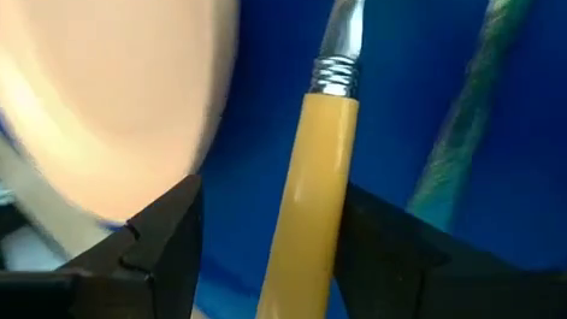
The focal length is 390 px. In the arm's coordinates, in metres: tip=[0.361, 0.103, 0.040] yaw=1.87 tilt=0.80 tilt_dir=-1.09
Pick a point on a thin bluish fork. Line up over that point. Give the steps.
Thin bluish fork: at (488, 61)
Where the gripper would land: (347, 134)
Gap right in the picture ≈ 0.034 m
Gap up in the picture ≈ 0.036 m
Picture right, in the arm's axes = (cos(yaw), sin(yaw)) = (cos(1.87), sin(1.87)) = (-0.295, 0.956)
Picture up, in the arm's axes = (-sin(yaw), cos(yaw)) = (-0.956, -0.295)
Move = gap right · picture right + gap up · picture up = 0.034 · (-0.295, 0.956) + 0.036 · (-0.956, -0.295) = (-0.044, 0.022) m
Target = tip + move = (0.361, 0.103) + (-0.044, 0.022) = (0.317, 0.125) m
Length of the move = √((-0.044)² + 0.022²) = 0.049 m
Lined up to begin with (within 0.02 m)? 0.049 ≥ 0.02, so no
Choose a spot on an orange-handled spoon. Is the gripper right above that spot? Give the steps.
Orange-handled spoon: at (323, 164)
Where the gripper would land: (347, 134)
Gap right in the picture ≈ 0.019 m, ignoring height (the point only appears left of the landing spot because of the viewpoint)
Gap up in the picture ≈ 0.019 m, ignoring height (the point only appears below the landing spot because of the viewpoint)
Picture right, in the arm's axes = (cos(yaw), sin(yaw)) = (cos(1.87), sin(1.87)) = (-0.295, 0.956)
Picture up, in the arm's axes = (-sin(yaw), cos(yaw)) = (-0.956, -0.295)
Move = gap right · picture right + gap up · picture up = 0.019 · (-0.295, 0.956) + 0.019 · (-0.956, -0.295) = (-0.024, 0.013) m
Target = tip + move = (0.361, 0.103) + (-0.024, 0.013) = (0.337, 0.116) m
Length of the move = √((-0.024)² + 0.013²) = 0.027 m
Lined up (within 0.02 m)? 0.027 ≥ 0.02, so no
